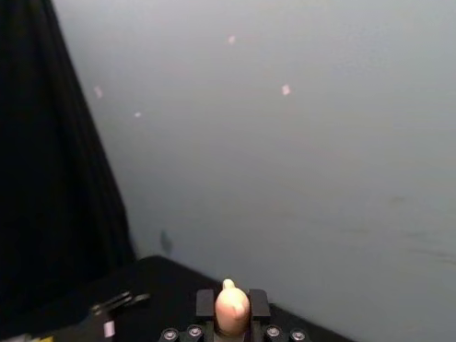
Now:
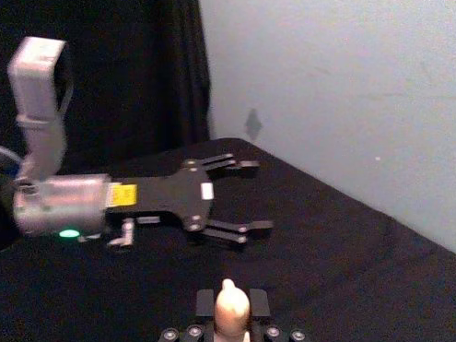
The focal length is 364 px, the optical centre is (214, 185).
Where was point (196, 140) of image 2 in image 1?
[121, 262]
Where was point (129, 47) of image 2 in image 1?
[47, 194]
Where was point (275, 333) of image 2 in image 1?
on the gripper
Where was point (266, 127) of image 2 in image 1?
[176, 244]
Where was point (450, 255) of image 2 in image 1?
[315, 329]
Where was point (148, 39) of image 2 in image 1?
[64, 184]
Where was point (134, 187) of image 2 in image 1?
[50, 339]
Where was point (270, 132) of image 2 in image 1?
[180, 248]
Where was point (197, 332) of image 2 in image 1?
on the gripper
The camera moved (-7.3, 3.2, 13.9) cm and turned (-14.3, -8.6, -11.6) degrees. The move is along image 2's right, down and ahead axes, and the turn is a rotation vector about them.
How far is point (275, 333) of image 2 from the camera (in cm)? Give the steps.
Same point in image 1: it moves with the camera, so can't triangulate
Depth ≈ 13.5 cm
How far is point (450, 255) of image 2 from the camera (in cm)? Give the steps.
Same point in image 1: (315, 329)
Lens distortion: small
With the camera's turn undone = (315, 329) rotated by (14.3, 8.6, 11.6) degrees = (345, 258)
Disparity in x = 345 − 450 = -105 px
Pixels from centre = 345 − 214 = 131 px
Depth = (focal length × move right − pixels from centre × move ahead) / disparity = (364 × (-7.3) − 131 × 13.9) / (-105) = (-2657.2 − 1820.9) / (-105) = -4478.1 / (-105) = 42.6 cm
